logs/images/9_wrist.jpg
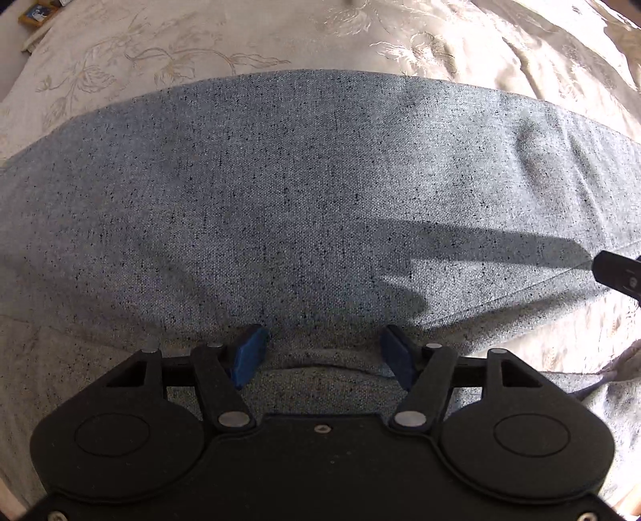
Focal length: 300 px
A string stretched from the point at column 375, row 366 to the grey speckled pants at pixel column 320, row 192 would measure 92 millimetres.
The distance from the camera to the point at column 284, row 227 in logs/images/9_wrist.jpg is 147 millimetres.
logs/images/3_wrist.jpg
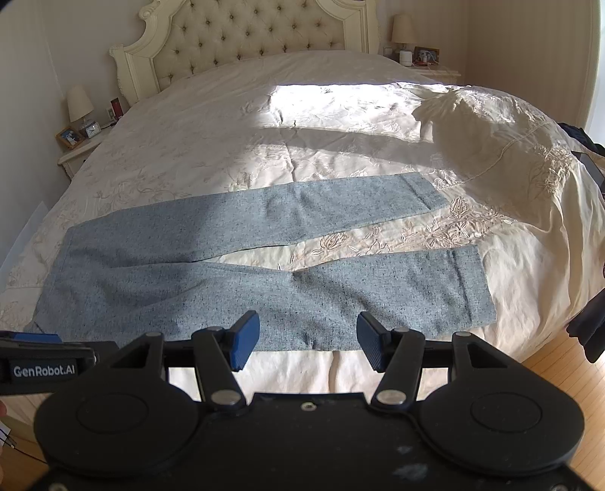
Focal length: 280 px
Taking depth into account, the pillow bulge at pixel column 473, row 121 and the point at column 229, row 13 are 1638 millimetres apart.
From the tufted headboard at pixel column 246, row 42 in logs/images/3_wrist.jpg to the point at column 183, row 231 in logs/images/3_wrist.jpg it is 1620 millimetres.
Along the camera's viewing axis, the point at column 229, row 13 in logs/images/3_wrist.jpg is 1278 millimetres out.
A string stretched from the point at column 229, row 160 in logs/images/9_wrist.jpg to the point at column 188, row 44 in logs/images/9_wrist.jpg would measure 157 millimetres.
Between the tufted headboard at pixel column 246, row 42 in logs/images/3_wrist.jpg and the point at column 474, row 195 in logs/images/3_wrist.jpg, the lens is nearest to the point at column 474, row 195 in logs/images/3_wrist.jpg.
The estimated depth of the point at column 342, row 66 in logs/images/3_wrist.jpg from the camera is 1285 millimetres.
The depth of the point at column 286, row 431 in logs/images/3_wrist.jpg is 48 millimetres.
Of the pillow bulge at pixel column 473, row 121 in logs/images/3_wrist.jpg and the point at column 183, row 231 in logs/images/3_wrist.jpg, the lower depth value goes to the point at column 183, row 231 in logs/images/3_wrist.jpg.
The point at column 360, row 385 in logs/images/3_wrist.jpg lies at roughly 327 millimetres from the camera.
